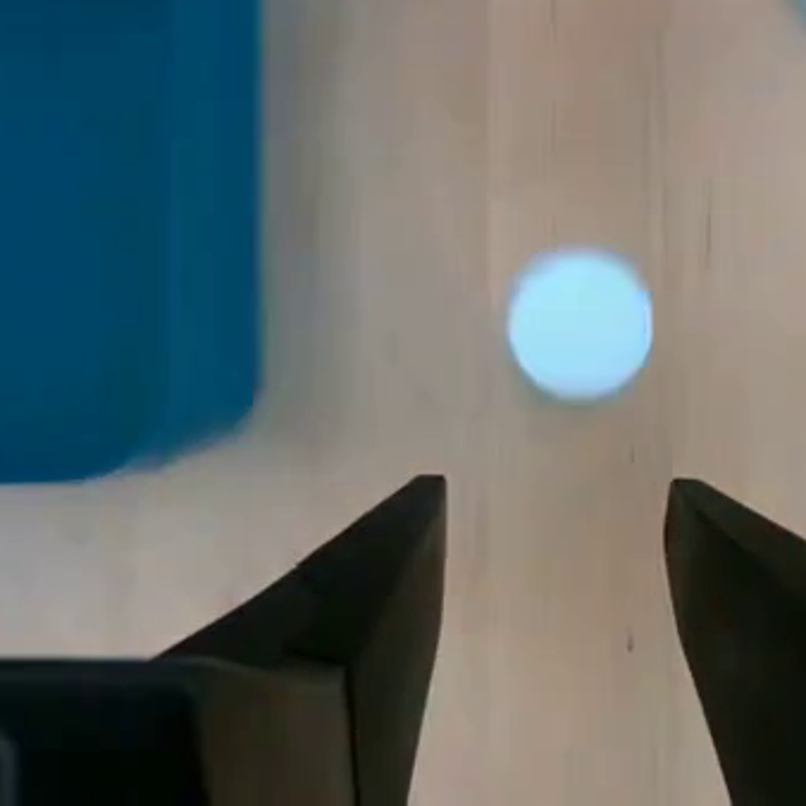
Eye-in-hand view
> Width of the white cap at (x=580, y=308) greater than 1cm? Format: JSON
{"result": true}
